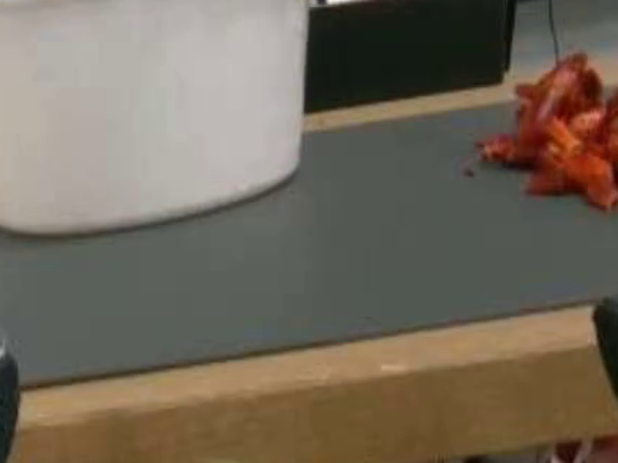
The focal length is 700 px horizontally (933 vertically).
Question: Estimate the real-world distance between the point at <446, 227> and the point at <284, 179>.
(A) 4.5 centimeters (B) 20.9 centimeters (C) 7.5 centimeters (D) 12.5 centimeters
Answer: D

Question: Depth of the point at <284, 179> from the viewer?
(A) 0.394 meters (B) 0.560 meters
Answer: A

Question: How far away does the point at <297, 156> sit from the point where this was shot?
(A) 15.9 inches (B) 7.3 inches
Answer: A

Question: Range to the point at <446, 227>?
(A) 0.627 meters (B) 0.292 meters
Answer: B

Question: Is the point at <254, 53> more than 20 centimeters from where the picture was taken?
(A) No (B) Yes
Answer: B

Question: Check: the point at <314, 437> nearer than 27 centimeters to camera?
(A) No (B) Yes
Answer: B

